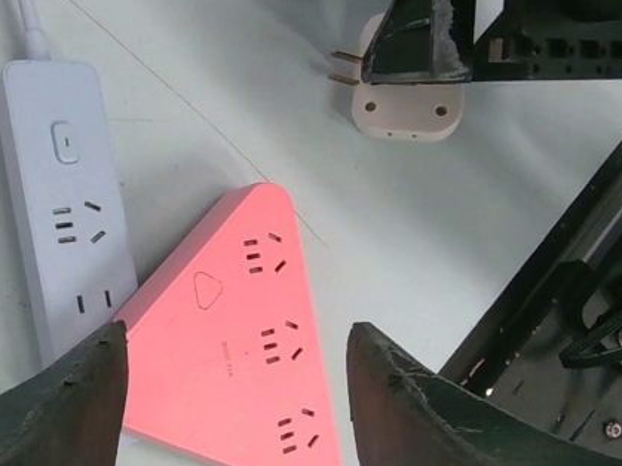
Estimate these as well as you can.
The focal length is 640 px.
In this image, the depth of point <486, 414> is roughly 95 mm.
Along the camera's viewing axis, point <181, 156> is 322 mm out.
Point <215, 221> has a depth from the camera of 295 mm.
The estimated depth of point <272, 184> from the camera is 307 mm.
The distance between the camera and point <474, 285> comes out to 375 mm.
